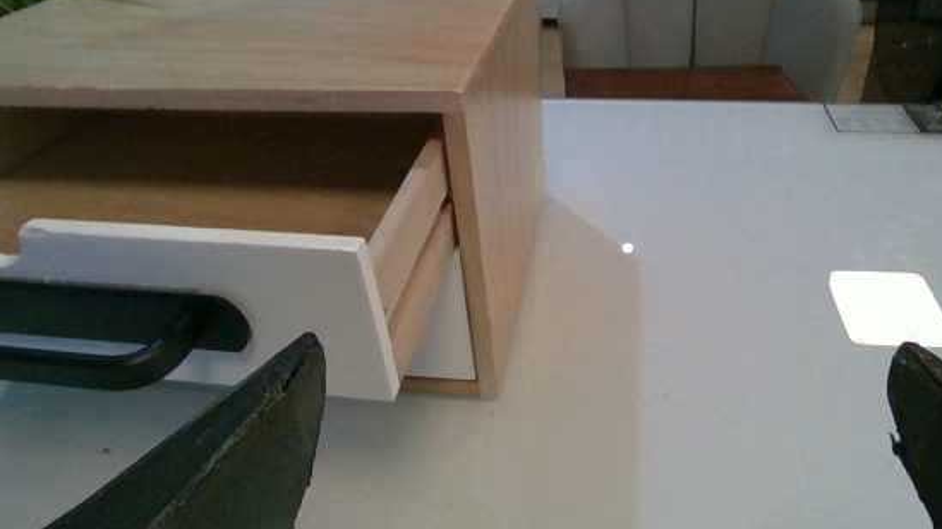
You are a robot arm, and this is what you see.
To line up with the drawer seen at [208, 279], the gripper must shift left.
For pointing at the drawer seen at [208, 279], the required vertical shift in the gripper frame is down.
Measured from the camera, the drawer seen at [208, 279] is 25.9 cm away.
